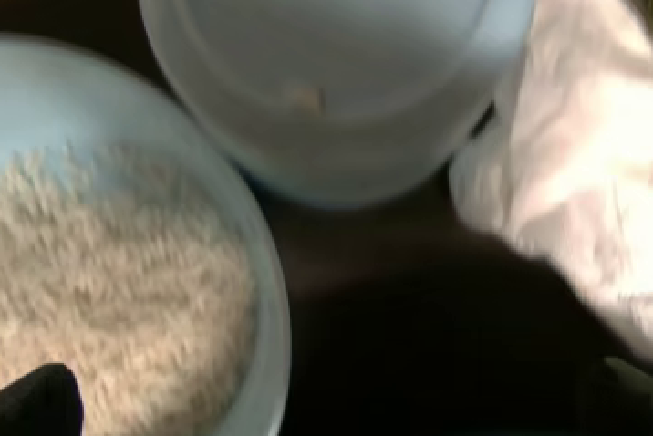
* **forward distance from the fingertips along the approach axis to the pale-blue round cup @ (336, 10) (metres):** 0.010
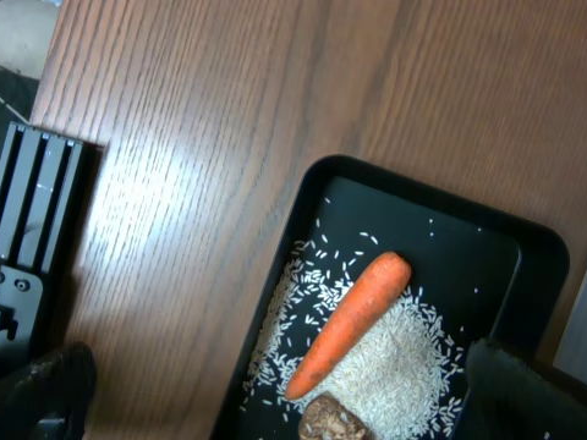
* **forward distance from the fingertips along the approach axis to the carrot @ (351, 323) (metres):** 0.152
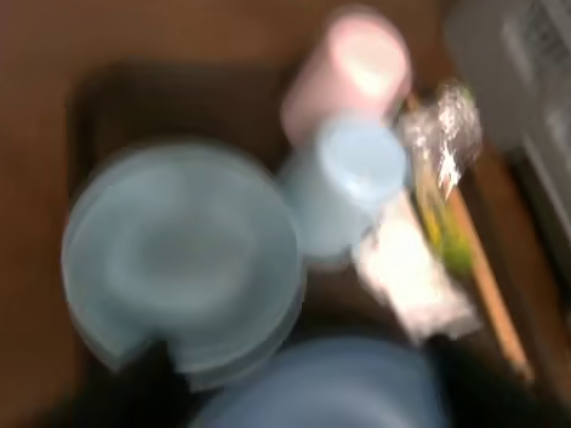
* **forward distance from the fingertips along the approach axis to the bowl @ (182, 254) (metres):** 0.138
